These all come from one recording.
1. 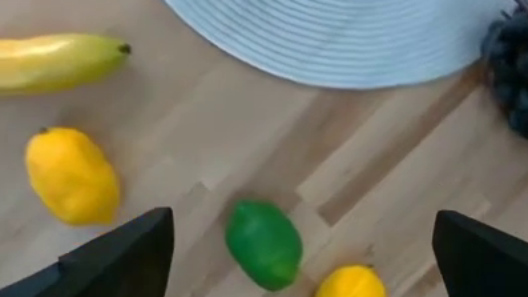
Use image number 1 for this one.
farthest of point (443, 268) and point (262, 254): point (262, 254)
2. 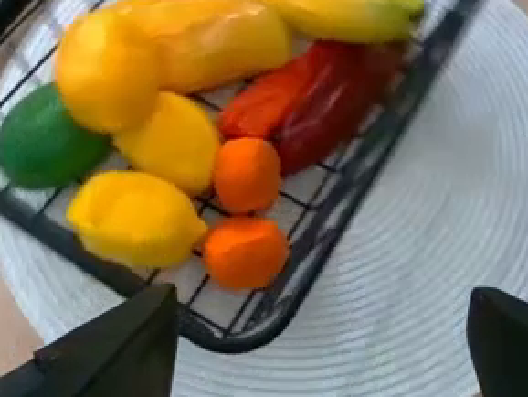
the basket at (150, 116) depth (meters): 0.31
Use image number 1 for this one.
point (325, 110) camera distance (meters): 0.33
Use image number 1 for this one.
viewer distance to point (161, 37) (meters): 0.31
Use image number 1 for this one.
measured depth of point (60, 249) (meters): 0.31
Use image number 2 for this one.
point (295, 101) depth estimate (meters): 0.34
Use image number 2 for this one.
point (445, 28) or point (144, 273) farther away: point (144, 273)
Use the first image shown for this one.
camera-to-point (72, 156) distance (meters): 0.27
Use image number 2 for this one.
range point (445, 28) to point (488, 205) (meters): 0.13
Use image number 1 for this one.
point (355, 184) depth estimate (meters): 0.34
